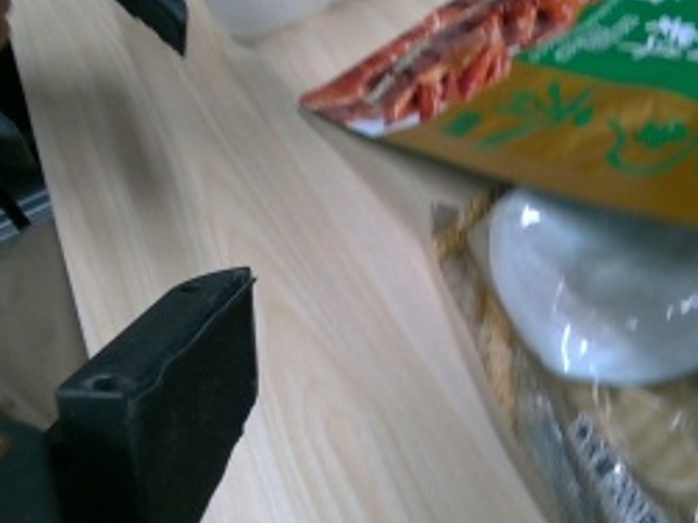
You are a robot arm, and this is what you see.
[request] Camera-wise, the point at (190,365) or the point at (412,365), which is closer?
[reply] the point at (190,365)
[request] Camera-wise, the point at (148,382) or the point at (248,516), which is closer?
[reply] the point at (148,382)
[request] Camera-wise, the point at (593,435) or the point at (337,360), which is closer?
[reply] the point at (593,435)
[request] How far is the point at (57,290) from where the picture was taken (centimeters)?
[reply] 38.1 cm
